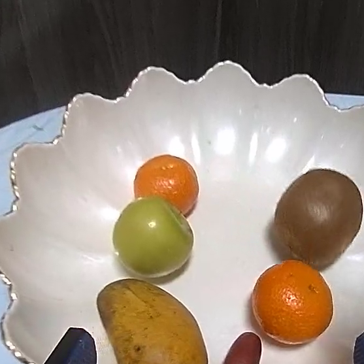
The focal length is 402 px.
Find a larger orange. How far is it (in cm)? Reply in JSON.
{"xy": [293, 302], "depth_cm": 20.5}
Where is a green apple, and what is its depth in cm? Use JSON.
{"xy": [153, 234], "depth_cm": 22.0}
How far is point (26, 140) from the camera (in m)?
0.334
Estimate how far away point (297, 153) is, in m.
0.311
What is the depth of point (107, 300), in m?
0.201
